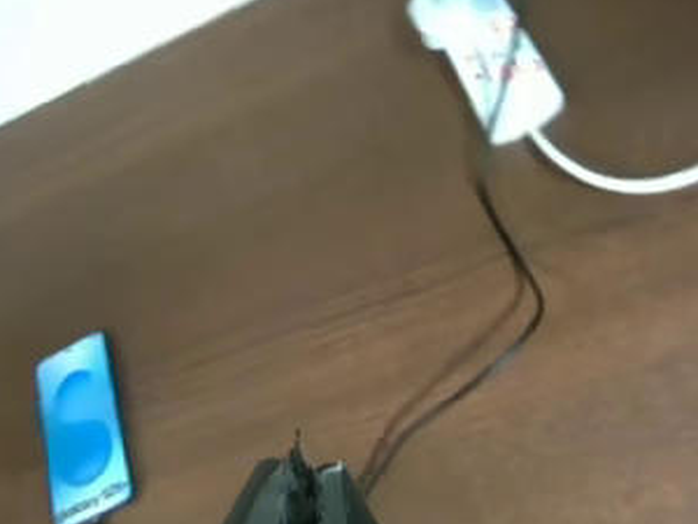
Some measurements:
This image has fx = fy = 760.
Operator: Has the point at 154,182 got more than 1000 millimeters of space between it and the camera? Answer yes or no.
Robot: No
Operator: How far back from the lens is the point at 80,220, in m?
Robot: Roughly 0.744 meters from the viewpoint.
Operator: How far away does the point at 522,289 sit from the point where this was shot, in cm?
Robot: Depth: 56.3 centimeters.
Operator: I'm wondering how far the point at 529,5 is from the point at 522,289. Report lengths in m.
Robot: About 0.279 meters apart.
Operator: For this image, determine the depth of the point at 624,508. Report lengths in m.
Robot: It's 0.482 meters away.
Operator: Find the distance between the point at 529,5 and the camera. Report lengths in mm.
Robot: I'd say 679 millimeters.
